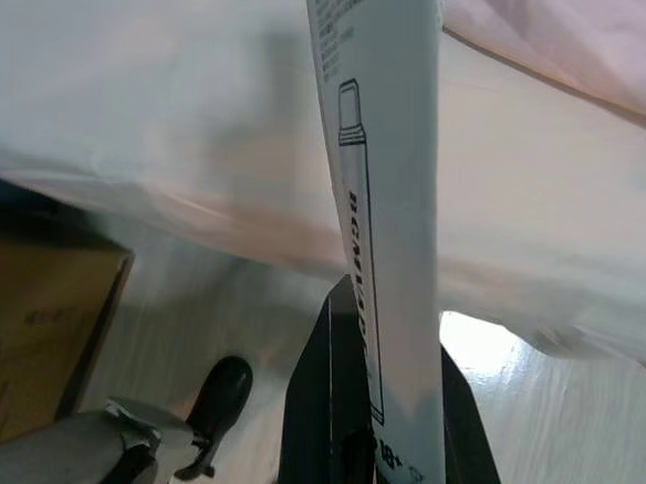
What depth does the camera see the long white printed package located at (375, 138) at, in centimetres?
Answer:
approx. 5.3 cm
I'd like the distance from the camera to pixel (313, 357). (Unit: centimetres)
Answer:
approx. 7.6 cm
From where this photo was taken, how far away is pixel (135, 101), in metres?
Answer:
approx. 0.230 m
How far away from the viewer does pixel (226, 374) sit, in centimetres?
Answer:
approx. 65.7 cm
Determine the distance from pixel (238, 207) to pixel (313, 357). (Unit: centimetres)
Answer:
approx. 15.3 cm
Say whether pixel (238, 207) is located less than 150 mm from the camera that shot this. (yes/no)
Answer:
no
